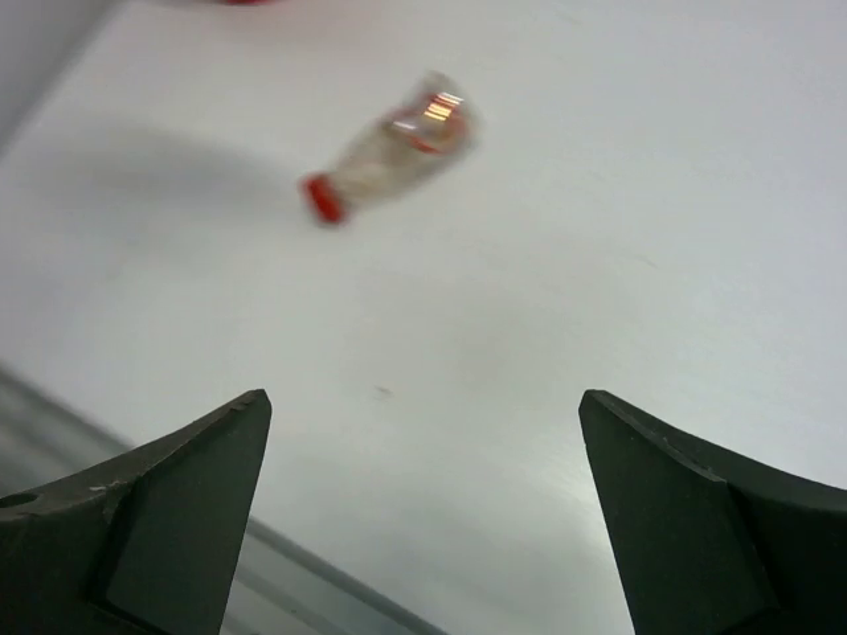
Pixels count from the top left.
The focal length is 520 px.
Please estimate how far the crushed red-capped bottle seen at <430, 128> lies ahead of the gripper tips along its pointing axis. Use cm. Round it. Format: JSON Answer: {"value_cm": 30}
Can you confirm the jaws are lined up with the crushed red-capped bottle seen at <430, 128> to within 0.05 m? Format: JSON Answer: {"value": false}
